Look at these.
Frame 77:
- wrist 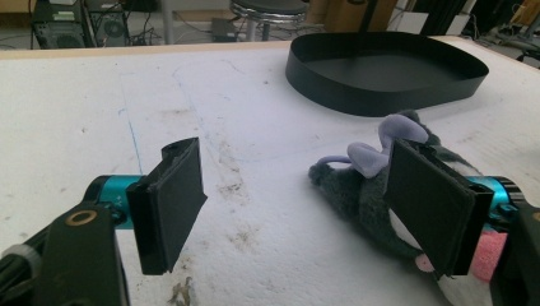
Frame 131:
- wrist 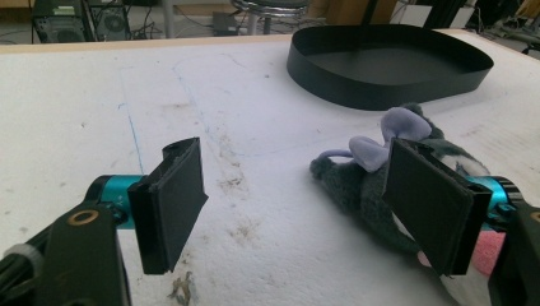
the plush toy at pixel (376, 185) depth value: 6.1 in
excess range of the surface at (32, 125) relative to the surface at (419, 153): 4.5 in
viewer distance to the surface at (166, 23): 62.9 in
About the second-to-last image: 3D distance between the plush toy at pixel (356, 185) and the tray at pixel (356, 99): 5.0 in
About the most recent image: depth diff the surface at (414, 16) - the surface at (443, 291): 64.4 in
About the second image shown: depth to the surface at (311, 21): 103.1 in
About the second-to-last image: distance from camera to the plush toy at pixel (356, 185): 6.8 in
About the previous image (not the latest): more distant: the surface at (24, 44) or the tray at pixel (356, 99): the surface at (24, 44)
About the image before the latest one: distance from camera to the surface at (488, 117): 12.7 in
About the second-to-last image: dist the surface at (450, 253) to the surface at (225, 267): 4.2 in
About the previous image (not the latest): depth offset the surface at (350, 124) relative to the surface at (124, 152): 2.8 in
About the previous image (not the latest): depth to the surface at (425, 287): 6.0 in
